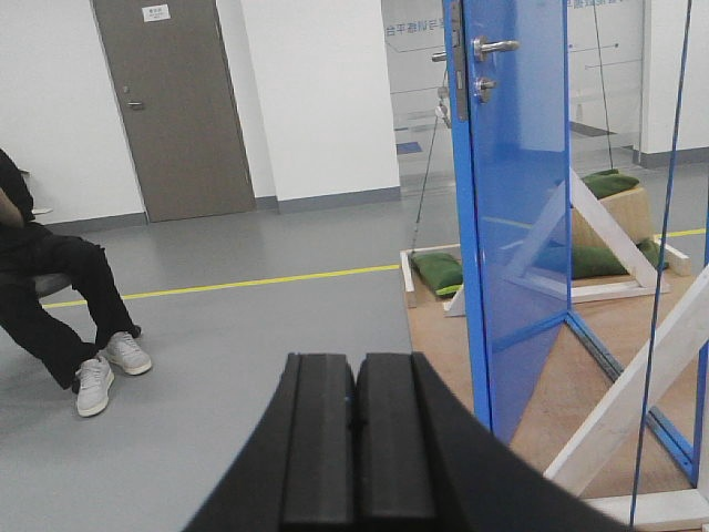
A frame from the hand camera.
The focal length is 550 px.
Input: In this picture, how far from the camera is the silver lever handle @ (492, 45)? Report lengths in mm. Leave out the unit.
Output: 1102
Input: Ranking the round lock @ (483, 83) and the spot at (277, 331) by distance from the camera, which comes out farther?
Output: spot at (277, 331)
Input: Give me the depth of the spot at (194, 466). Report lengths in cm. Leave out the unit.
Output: 159.3
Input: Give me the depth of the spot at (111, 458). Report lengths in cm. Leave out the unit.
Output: 168.1
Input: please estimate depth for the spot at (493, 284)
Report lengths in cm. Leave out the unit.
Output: 127.7
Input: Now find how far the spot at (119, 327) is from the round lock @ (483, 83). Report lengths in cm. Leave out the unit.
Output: 175.4
